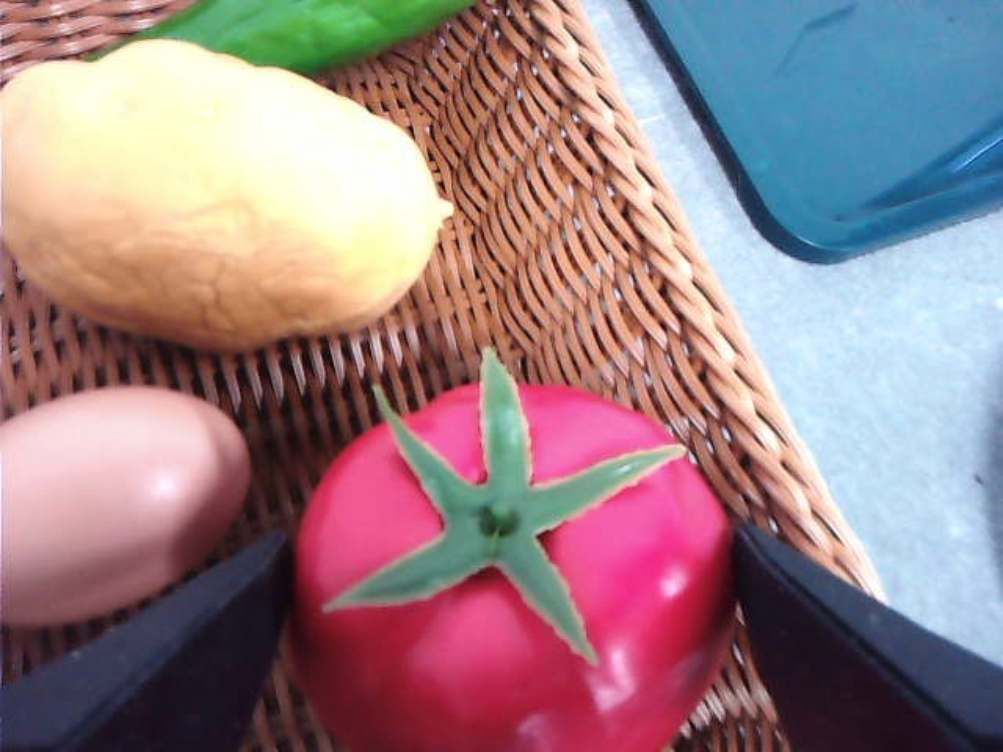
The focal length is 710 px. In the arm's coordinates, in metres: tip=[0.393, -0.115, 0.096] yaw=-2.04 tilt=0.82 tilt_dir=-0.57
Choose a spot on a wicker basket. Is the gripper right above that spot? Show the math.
Wicker basket: pixel (660, 329)
Where the gripper would land: (519, 547)
Error right in the picture ≈ 0.033 m
Error up in the picture ≈ 0.052 m
Picture right, in the arm's axes = (cos(yaw), sin(yaw)) = (cos(-2.04), sin(-2.04)) = (-0.452, -0.892)
Picture up, in the arm's axes = (-sin(yaw), cos(yaw)) = (0.892, -0.452)
Move = error right × picture right + error up × picture up = 0.033 × (-0.452, -0.892) + 0.052 × (0.892, -0.452) = (0.031, -0.053) m
Goal = tip + move = (0.393, -0.115) + (0.031, -0.053) = (0.424, -0.168) m
Length of the move = √(0.031² + (-0.053)²) = 0.061 m
Lined up (within 0.02 m)? 0.061 ≥ 0.02, so no
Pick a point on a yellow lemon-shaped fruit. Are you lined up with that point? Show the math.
Yellow lemon-shaped fruit: pixel (213, 187)
Where the gripper would land: (519, 547)
Error right in the picture ≈ -0.061 m
Error up in the picture ≈ 0.067 m
Picture right, in the arm's axes = (cos(yaw), sin(yaw)) = (cos(-2.04), sin(-2.04)) = (-0.452, -0.892)
Picture up, in the arm's axes = (-sin(yaw), cos(yaw)) = (0.892, -0.452)
Move = error right × picture right + error up × picture up = -0.061 × (-0.452, -0.892) + 0.067 × (0.892, -0.452) = (0.087, 0.024) m
Goal = tip + move = (0.393, -0.115) + (0.087, 0.024) = (0.480, -0.091) m
Length of the move = √(0.087² + 0.024²) = 0.090 m
Lined up (within 0.02 m)? 0.090 ≥ 0.02, so no
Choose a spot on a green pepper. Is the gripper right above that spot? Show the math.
Green pepper: pixel (300, 24)
Where the gripper would land: (519, 547)
Error right in the picture ≈ -0.054 m
Error up in the picture ≈ 0.128 m
Picture right, in the arm's axes = (cos(yaw), sin(yaw)) = (cos(-2.04), sin(-2.04)) = (-0.452, -0.892)
Picture up, in the arm's axes = (-sin(yaw), cos(yaw)) = (0.892, -0.452)
Move = error right × picture right + error up × picture up = -0.054 × (-0.452, -0.892) + 0.128 × (0.892, -0.452) = (0.139, -0.010) m
Goal = tip + move = (0.393, -0.115) + (0.139, -0.010) = (0.532, -0.125) m
Length of the move = √(0.139² + (-0.010)²) = 0.139 m
Lined up (within 0.02 m)? 0.139 ≥ 0.02, so no
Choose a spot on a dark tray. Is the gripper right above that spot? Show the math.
Dark tray: pixel (845, 110)
Where the gripper would land: (519, 547)
Error right in the picture ≈ 0.129 m
Error up in the picture ≈ 0.177 m
Picture right, in the arm's axes = (cos(yaw), sin(yaw)) = (cos(-2.04), sin(-2.04)) = (-0.452, -0.892)
Picture up, in the arm's axes = (-sin(yaw), cos(yaw)) = (0.892, -0.452)
Move = error right × picture right + error up × picture up = 0.129 × (-0.452, -0.892) + 0.177 × (0.892, -0.452) = (0.100, -0.195) m
Goal = tip + move = (0.393, -0.115) + (0.100, -0.195) = (0.493, -0.310) m
Length of the move = √(0.100² + (-0.195)²) = 0.219 m
Lined up (within 0.02 m)? 0.219 ≥ 0.02, so no
